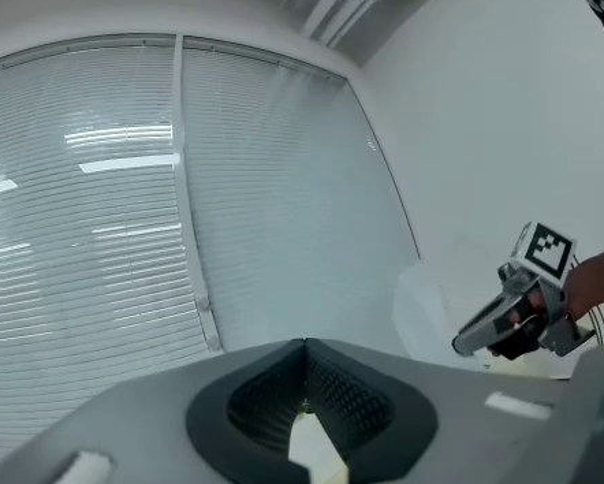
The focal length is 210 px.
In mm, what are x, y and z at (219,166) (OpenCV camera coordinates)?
(-273, -250, 634)

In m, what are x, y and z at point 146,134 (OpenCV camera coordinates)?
(-0.490, -0.336, 0.521)

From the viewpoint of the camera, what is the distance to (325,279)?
73.0 centimetres

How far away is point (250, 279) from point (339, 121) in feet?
3.099

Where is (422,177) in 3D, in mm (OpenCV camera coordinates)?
(713, -387, 1081)

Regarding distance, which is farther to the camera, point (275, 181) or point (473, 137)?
point (473, 137)

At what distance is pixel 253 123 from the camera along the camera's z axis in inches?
29.15

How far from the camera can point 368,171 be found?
1.020m

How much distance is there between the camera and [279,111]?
822 mm

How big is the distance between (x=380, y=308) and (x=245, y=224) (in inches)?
25.56

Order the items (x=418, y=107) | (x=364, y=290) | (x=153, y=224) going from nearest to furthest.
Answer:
(x=153, y=224)
(x=364, y=290)
(x=418, y=107)

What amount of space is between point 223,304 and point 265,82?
0.970 m

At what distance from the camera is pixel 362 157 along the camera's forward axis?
3.370 ft

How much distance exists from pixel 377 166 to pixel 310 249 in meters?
0.697

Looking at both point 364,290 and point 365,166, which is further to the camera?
point 365,166

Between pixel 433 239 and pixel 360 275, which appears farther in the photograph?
pixel 433 239

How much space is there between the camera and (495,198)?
0.786m

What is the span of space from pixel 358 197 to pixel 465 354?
2.673 feet

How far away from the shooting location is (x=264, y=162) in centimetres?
72.3

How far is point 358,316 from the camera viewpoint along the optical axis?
2.503ft

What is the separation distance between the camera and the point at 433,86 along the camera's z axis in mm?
949

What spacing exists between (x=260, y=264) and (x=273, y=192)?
10.32 inches

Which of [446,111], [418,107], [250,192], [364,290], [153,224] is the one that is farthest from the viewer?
[418,107]
